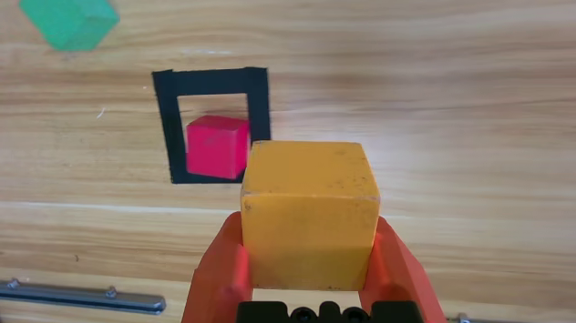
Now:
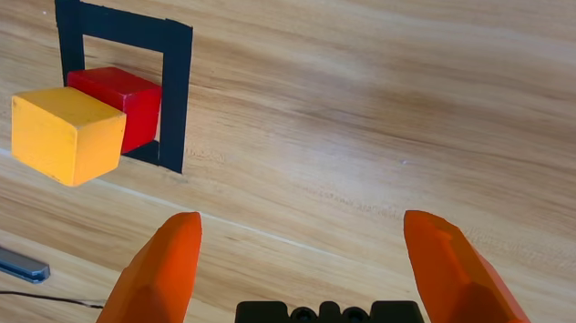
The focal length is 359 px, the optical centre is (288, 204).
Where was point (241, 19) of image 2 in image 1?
[303, 53]
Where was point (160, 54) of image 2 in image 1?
[244, 94]
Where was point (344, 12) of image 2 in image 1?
[382, 28]
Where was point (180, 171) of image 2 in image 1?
hidden
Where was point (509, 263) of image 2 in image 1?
[554, 183]
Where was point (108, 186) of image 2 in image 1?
[211, 212]
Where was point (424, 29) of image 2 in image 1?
[444, 25]
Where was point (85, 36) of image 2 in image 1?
[179, 97]
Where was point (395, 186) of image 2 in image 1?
[448, 147]
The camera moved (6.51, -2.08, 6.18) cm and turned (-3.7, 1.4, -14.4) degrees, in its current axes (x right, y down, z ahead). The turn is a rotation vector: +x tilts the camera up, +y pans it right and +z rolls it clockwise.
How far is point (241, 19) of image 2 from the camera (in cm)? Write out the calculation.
Same point in image 1: (303, 53)
Lens distortion: small
With the camera's turn undone = (303, 53) rotated by (3.7, -1.4, 14.4) degrees = (336, 33)
Disparity in x = 336 - 241 = 95 px
Pixels from centre = 336 - 288 = 48 px
Depth = (focal length * move right - pixels from centre * move ahead) / disparity = (359 * 6.51 - 48 * 6.18) / 95 = (2337.09 - 296.64) / 95 = 2040.45 / 95 = 21.5 cm
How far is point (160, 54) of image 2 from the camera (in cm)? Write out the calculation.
Same point in image 1: (244, 94)
Lens distortion: small
With the camera's turn undone = (244, 94) rotated by (3.7, -1.4, 14.4) degrees = (267, 59)
Disparity in x = 267 - 160 = 107 px
Pixels from centre = 267 - 288 = -21 px
Depth = (focal length * move right - pixels from centre * move ahead) / disparity = (359 * 6.51 - (-21) * 6.18) / 107 = (2337.09 - (-129.78)) / 107 = 2466.87 / 107 = 23.1 cm
